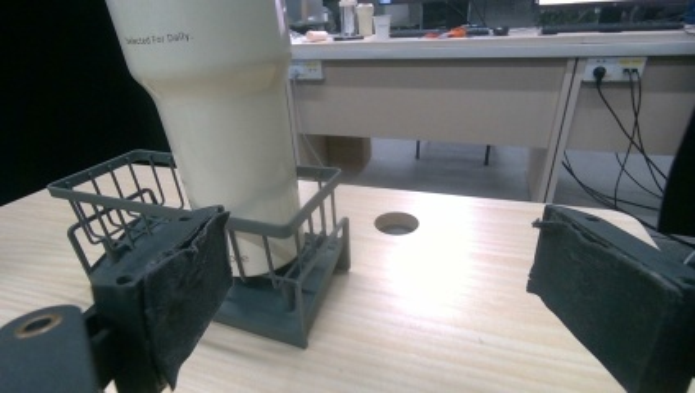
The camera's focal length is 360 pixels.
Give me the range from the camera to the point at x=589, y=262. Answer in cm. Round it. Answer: About 8 centimetres.
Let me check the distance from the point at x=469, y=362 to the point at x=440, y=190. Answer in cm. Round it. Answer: 169 centimetres or so.
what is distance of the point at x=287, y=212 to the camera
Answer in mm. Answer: Approximately 259 millimetres.
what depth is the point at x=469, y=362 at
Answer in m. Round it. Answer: That's 0.24 metres.
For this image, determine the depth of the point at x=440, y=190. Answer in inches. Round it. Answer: The depth is 74 inches.
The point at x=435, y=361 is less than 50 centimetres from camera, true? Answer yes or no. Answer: Yes.
